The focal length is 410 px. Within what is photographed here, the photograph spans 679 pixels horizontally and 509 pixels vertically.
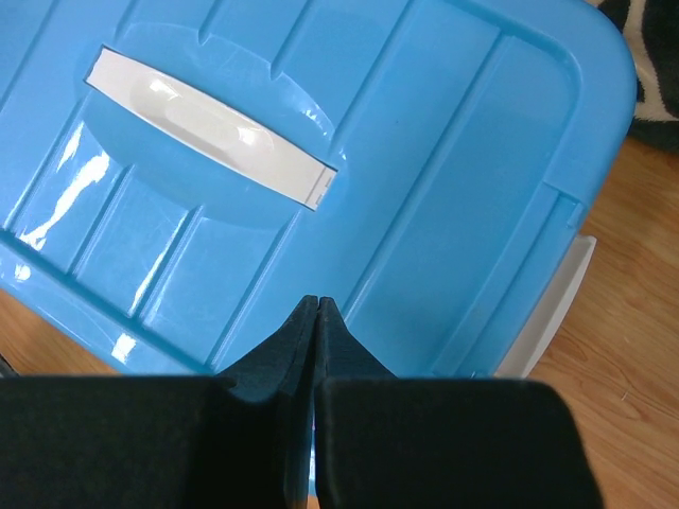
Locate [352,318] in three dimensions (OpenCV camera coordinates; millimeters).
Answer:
(7, 30, 185)

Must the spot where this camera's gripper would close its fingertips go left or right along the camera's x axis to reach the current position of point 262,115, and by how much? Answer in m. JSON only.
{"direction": "left", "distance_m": 0.031}

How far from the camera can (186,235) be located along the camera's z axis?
8.50 inches

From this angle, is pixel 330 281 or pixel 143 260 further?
pixel 143 260

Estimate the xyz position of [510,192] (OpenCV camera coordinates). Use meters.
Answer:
(0.072, -0.024, 0.170)

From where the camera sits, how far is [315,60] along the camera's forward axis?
0.668ft

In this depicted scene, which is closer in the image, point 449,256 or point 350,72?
point 449,256

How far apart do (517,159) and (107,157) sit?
8.36 inches

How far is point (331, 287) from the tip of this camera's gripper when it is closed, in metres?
0.042

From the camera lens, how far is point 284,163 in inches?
8.01

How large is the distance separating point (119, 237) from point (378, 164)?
0.479ft

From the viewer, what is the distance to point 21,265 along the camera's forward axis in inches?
8.92

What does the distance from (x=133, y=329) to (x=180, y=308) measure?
0.027 meters

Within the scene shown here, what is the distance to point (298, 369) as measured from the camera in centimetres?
8.2

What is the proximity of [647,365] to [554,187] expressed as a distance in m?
0.225

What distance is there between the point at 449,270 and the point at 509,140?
60 mm

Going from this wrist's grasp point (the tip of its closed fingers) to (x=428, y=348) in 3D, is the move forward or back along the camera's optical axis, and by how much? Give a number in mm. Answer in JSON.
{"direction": "forward", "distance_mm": 25}

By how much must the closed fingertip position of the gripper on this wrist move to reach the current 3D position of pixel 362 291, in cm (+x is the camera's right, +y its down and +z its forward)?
(1.8, -0.2, 3.7)

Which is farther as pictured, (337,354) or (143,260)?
(143,260)

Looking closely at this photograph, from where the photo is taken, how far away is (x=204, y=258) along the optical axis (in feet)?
0.694

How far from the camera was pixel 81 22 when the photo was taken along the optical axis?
0.747ft

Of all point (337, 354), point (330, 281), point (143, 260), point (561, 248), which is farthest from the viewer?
point (143, 260)

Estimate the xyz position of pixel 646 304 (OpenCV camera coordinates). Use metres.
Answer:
(0.232, 0.040, 0.305)

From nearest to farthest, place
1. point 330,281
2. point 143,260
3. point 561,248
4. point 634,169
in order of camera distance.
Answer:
1. point 561,248
2. point 330,281
3. point 143,260
4. point 634,169

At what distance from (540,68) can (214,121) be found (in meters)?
0.155

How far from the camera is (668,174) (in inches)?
12.23

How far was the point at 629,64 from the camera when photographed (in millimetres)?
163
